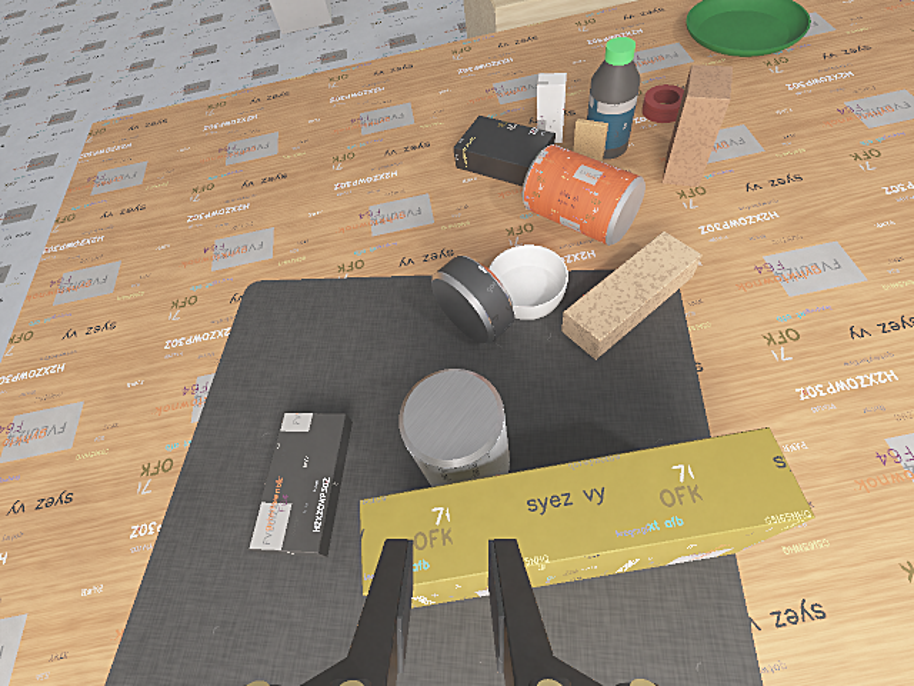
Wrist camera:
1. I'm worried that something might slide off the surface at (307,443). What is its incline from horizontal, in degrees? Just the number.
0
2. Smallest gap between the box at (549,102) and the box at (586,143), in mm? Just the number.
29
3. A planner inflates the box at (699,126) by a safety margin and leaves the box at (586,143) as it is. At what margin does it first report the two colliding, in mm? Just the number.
72
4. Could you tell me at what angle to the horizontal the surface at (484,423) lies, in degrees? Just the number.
0
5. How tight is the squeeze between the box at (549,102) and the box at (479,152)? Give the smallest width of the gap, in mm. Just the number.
13
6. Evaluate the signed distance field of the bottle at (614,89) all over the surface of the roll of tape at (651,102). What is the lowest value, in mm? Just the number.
46
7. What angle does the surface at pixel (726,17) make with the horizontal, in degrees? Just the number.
2
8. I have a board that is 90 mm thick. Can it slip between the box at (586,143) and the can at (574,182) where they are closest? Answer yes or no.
No.
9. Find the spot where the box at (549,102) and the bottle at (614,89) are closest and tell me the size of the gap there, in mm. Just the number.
28
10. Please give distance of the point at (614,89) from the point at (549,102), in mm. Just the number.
83
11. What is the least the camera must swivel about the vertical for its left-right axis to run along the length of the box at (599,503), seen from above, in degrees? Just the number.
8
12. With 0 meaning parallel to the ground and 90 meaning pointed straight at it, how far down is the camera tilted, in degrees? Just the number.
58
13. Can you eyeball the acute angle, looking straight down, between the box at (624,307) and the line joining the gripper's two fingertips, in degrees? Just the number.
39
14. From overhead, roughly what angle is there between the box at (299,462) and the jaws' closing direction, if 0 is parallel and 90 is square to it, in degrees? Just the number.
86
